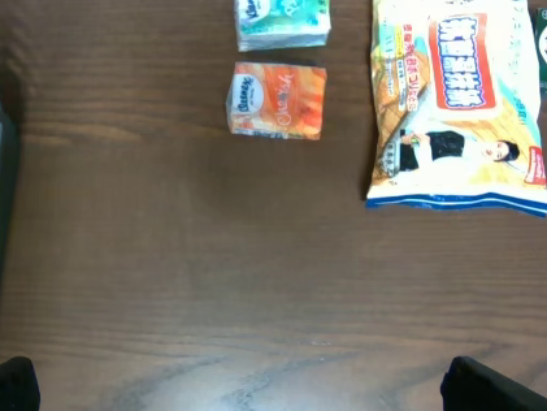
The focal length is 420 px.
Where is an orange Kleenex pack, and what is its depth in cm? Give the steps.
Location: (277, 90)
Edge pixels: (228, 97), (323, 104)
Span in pixels = sqrt((323 - 228)**2 + (104 - 97)**2) = 95 px
Real span ~ 7.3 cm
Distance = focal length * real span / span in pixels = 420 * 7.3 / 95 = 32.3 cm
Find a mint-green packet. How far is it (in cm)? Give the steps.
Location: (279, 22)
Edge pixels: (236, 25), (328, 17)
Span in pixels = sqrt((328 - 236)**2 + (25 - 17)**2) = 92 px
Real span ~ 7.2 cm
Distance = focal length * real span / span in pixels = 420 * 7.2 / 92 = 32.9 cm
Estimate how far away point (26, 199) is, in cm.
35.3
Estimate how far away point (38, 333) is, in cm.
34.0
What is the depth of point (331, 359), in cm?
32.7
